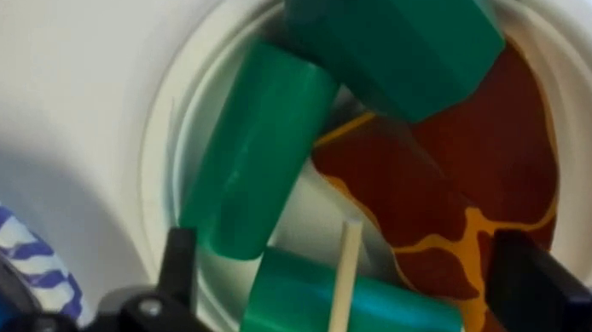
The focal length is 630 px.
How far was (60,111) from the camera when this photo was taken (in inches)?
8.36

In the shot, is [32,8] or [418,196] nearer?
[418,196]

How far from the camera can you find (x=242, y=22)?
187mm

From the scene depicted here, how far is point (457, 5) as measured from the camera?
6.05 inches

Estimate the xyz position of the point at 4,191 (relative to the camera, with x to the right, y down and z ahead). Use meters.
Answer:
(-0.107, 0.009, 0.219)

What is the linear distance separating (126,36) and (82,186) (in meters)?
0.056

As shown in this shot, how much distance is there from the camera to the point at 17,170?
0.217 meters

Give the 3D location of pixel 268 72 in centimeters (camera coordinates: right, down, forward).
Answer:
(-0.8, -2.6, 17.6)

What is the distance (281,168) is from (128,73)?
6.7 cm

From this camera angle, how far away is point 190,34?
0.205 metres

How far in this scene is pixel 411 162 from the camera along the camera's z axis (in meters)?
0.184

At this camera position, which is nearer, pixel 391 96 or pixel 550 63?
pixel 391 96

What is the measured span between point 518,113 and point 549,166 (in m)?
0.018

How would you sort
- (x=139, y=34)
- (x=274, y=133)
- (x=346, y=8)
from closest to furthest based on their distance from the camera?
(x=346, y=8) → (x=274, y=133) → (x=139, y=34)

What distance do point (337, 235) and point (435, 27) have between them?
83 mm

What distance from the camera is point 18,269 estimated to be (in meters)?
0.179

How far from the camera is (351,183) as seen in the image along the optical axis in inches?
7.40
